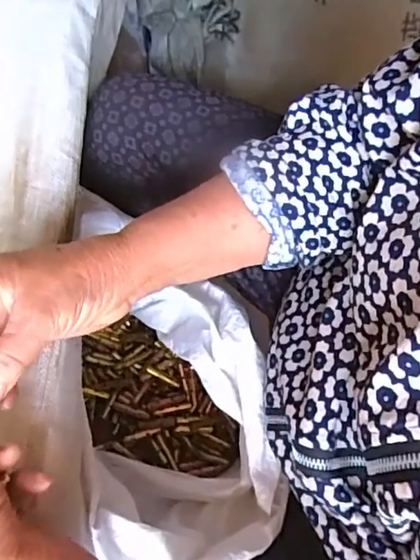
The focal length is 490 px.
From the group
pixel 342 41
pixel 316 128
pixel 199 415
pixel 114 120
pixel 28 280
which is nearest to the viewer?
pixel 28 280

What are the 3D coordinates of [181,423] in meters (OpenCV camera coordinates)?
(-0.032, 0.154, 0.542)

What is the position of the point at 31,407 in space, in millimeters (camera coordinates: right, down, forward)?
(-117, 82, 323)

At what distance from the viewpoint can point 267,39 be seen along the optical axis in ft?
2.24

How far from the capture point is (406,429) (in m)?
0.23

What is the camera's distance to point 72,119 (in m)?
0.38

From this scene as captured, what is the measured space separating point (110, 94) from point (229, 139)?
10.9cm

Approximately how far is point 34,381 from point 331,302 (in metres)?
0.21

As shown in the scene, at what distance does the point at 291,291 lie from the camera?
1.309ft

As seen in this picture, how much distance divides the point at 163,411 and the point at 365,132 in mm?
373

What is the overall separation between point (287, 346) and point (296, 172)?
13.4 cm

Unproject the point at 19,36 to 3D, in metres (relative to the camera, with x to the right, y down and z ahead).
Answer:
(-0.164, -0.210, 0.398)

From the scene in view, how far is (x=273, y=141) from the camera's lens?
1.060 ft

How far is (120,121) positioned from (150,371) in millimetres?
281

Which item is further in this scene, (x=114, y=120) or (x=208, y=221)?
(x=114, y=120)

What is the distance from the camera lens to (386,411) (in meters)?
0.24

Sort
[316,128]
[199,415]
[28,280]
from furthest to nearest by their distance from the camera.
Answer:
1. [199,415]
2. [316,128]
3. [28,280]

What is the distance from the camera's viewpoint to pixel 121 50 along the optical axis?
0.71 m

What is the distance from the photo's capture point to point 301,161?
310 millimetres

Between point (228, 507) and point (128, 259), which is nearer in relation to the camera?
point (128, 259)

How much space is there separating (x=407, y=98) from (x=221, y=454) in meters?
0.41

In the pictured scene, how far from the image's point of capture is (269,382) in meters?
0.39

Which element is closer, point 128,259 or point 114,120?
point 128,259
